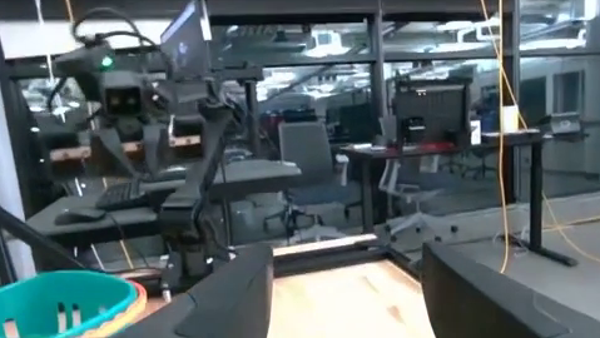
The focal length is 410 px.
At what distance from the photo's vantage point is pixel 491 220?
11.854 ft

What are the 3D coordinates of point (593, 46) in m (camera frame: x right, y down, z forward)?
(3.026, -1.259, 4.115)

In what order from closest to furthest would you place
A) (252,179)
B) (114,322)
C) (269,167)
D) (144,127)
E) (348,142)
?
1. (114,322)
2. (144,127)
3. (252,179)
4. (269,167)
5. (348,142)

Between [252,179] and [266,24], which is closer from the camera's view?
[252,179]

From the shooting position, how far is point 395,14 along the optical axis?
3.674 metres

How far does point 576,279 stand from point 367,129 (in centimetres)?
203.0

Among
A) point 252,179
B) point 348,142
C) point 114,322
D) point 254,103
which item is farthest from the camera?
point 348,142

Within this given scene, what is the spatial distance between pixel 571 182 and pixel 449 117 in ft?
8.870

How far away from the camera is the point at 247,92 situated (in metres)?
1.630

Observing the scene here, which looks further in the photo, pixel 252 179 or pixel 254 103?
pixel 254 103

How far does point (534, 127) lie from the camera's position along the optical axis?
2675mm

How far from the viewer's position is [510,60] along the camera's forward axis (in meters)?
3.921

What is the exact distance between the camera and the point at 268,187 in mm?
1182

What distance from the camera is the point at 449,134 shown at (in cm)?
235.8

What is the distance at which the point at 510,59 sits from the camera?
3.918m

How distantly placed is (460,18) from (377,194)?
6.189 feet

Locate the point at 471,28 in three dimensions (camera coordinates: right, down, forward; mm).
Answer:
(1641, -1342, 3867)

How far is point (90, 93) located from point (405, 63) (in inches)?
140.48

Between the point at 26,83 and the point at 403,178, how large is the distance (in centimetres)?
309.1

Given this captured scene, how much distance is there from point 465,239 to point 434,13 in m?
2.083

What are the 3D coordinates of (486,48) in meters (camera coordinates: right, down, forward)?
(1.796, -1.159, 3.879)

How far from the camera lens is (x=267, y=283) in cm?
9.3

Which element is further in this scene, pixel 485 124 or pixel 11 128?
pixel 11 128
